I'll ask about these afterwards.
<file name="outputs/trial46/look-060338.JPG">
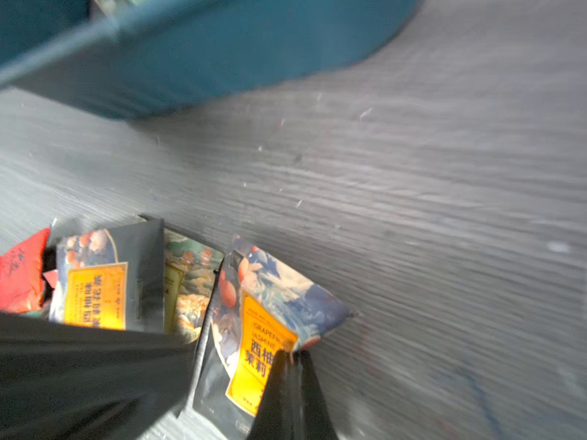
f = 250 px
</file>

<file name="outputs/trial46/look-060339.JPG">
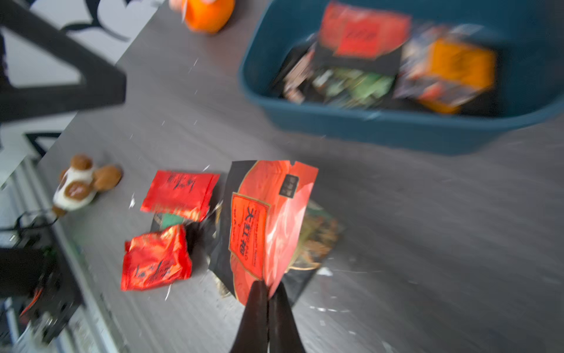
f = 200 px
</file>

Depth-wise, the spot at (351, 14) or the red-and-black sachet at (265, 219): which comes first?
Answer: The red-and-black sachet at (265, 219)
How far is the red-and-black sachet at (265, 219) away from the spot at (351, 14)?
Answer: Approximately 8.3 inches
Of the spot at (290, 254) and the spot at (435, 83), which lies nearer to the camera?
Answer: The spot at (290, 254)
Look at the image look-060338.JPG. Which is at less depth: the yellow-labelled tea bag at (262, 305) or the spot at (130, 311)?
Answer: The yellow-labelled tea bag at (262, 305)
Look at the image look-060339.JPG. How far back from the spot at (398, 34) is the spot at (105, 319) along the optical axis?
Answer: Approximately 2.7 inches
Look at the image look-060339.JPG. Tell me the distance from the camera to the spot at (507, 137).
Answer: Approximately 6.7 inches
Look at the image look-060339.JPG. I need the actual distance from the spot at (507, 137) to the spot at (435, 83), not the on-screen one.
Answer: Approximately 3.2 inches
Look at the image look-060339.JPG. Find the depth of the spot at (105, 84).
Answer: Approximately 3.4 inches
